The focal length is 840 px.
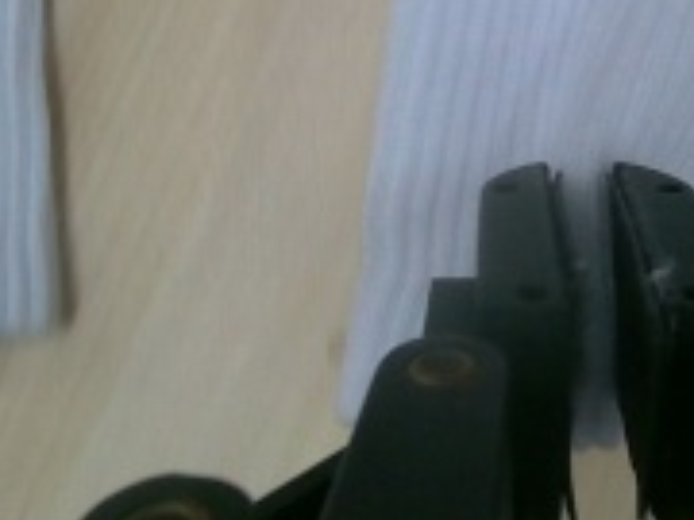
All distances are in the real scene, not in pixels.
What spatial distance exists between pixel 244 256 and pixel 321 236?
0.015 m

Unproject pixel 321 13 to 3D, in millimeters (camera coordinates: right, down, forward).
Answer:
(-5, -50, 169)

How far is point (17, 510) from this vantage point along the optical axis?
0.178m

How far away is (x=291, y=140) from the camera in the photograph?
170 mm

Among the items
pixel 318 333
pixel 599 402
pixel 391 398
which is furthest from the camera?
pixel 318 333

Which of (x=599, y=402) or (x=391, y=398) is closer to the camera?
(x=391, y=398)

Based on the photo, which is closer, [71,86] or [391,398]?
[391,398]

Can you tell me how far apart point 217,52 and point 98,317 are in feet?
0.187

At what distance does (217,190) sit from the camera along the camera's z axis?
172 millimetres

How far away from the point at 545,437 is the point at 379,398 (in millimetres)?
19

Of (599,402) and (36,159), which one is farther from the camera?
(36,159)

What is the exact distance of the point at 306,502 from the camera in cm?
6.8

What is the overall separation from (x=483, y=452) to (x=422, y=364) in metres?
0.012

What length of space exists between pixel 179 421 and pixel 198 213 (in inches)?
1.59

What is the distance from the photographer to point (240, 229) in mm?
172

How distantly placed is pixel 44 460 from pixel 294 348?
0.052m

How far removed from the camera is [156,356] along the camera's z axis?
0.174 m

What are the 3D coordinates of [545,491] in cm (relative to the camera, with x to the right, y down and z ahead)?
(1.9, 2.2, 7.8)

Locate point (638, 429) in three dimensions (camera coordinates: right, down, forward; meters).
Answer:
(0.029, 0.017, 0.081)

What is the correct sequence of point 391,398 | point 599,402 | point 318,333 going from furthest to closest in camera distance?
point 318,333
point 599,402
point 391,398

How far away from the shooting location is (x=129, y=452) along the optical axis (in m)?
0.175

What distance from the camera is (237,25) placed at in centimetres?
17.1

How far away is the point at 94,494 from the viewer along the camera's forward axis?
0.578ft
